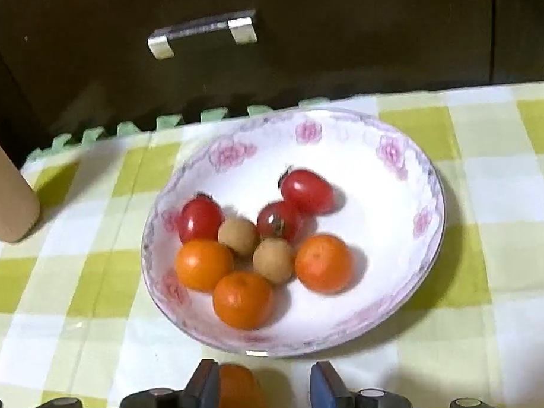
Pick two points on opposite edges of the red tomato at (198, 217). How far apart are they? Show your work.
Physical span ≈ 2.8 cm
Edges: (179, 219), (223, 215)
Span in pixels = √((223 − 179)² + (219 − 215)²) = 44 px
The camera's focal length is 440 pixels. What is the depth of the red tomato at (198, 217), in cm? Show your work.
Distance from the camera = focal length × physical span / span in pixels = 440 × 2.8 / 44 = 28.0 cm
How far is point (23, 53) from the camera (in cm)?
36.1
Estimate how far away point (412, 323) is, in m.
0.233
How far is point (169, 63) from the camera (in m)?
0.357
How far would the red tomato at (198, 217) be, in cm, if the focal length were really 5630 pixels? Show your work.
Distance from the camera = focal length × physical span / span in pixels = 5630 × 2.8 / 44 = 358.3 cm
